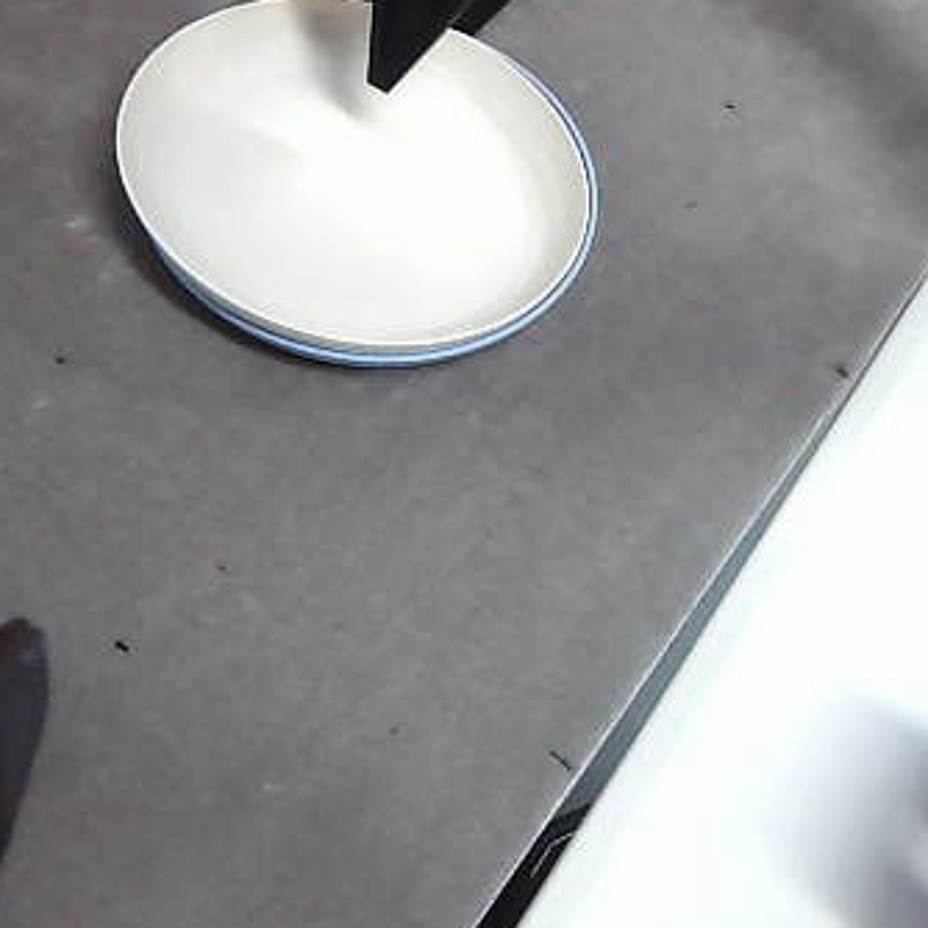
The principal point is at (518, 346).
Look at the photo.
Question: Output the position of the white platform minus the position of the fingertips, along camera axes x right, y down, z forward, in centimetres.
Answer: [9.0, 14.7, 31.9]

